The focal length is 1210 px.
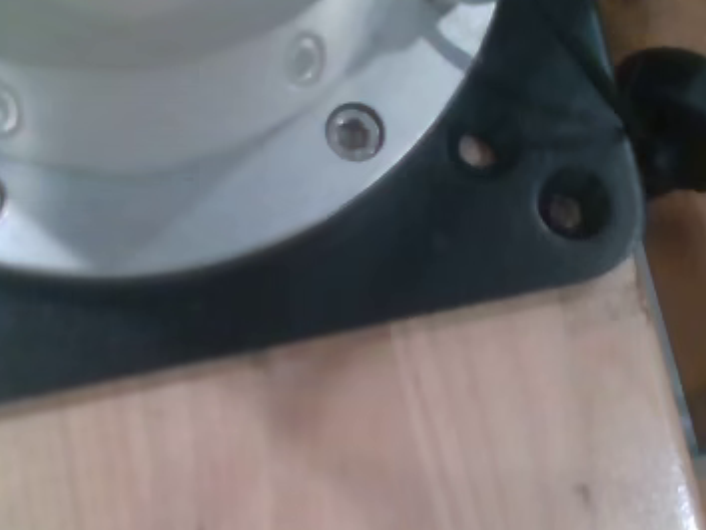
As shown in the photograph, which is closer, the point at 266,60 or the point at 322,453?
the point at 266,60

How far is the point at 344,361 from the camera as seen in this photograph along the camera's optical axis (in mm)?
191

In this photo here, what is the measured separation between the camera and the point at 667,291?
1.096 metres

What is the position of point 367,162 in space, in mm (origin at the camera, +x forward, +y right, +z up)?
(180, 2, 15)

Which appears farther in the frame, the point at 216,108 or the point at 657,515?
the point at 657,515

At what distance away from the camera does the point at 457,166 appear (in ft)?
0.637

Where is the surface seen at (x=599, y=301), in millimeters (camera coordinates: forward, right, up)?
(199, 41, -6)

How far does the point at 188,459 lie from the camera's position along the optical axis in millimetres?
185

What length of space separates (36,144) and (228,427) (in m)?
0.051

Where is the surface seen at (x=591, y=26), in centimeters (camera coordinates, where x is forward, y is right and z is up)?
(19.7, 3.8, 3.8)

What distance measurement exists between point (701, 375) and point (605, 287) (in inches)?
36.74

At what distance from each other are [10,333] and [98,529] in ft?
0.104

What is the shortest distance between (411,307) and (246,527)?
0.042 metres

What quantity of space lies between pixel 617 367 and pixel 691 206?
95.6 centimetres

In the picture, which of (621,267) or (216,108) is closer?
(216,108)

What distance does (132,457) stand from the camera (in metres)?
0.184

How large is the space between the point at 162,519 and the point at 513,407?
0.057m

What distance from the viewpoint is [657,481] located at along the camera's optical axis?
0.640 ft

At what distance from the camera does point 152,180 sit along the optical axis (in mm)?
174

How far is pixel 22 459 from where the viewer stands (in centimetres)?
18.2

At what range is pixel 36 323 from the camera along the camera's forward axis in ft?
0.596
